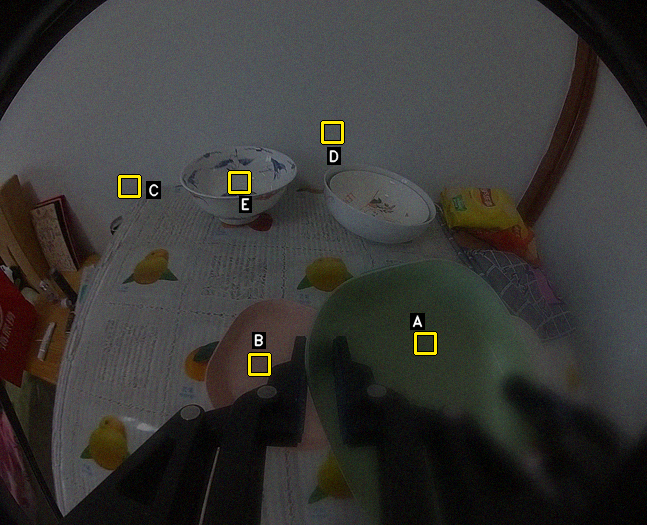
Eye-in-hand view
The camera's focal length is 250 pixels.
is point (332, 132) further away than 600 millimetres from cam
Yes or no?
no

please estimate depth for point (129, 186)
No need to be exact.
399 millimetres

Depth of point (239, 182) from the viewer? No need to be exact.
405 millimetres

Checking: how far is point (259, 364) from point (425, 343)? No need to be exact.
162 millimetres

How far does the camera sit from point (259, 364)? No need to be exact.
236 millimetres

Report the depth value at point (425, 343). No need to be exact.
145 millimetres

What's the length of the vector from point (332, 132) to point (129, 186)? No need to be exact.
446 millimetres

